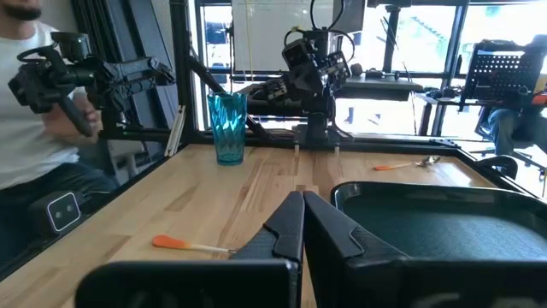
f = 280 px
Query: Could you tell me the width of the cup located at (226, 103)? Roughly is fine.
Result: Best guess: 72 mm.
Query: Please tell me whether the spoon located at (432, 159) or the cup located at (226, 103) is farther from the camera.
Result: I'd go with the spoon.
Query: wondering how long the cup located at (226, 103) is
Roughly is fine.
Result: It's about 162 mm long.
Query: need distance the cup located at (226, 103) to the spoon located at (432, 159)
Roughly is fine.
Result: ~522 mm
